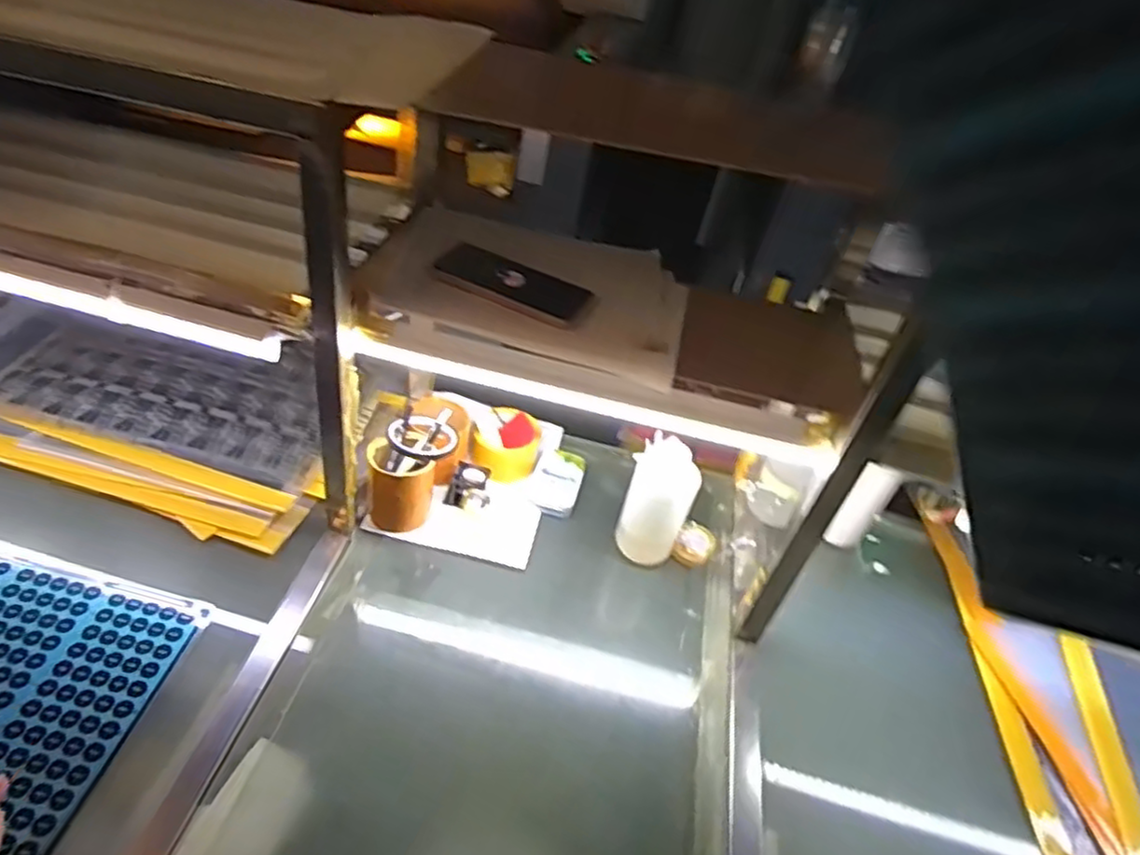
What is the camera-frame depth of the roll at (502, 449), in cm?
97.1
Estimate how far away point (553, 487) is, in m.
0.950
